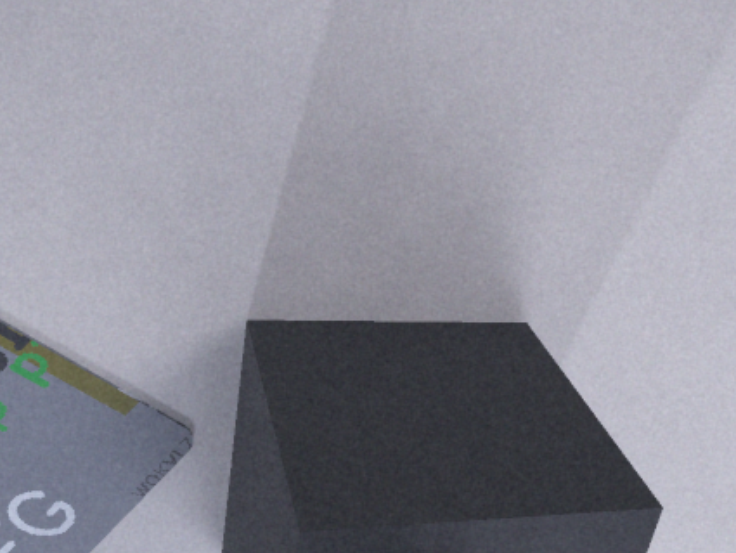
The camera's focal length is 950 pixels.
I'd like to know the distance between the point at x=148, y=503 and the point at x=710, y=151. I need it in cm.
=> 11.0 centimetres
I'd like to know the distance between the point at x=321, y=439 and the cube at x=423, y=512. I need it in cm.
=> 1.8 centimetres
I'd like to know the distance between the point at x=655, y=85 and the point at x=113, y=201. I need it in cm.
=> 8.3 centimetres
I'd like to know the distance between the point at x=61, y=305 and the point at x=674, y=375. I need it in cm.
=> 10.9 centimetres
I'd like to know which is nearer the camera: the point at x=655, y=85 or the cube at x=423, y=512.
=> the cube at x=423, y=512
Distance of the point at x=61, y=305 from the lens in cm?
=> 14.1 centimetres
